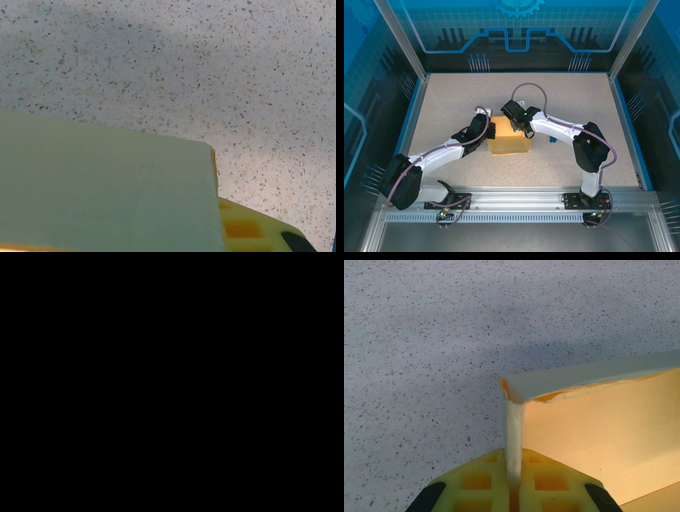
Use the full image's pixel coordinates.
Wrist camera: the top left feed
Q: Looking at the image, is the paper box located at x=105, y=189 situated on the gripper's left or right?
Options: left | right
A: left
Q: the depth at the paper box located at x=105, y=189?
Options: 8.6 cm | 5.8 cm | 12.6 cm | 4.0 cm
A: 5.8 cm
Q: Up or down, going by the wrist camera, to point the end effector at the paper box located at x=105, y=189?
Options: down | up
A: up
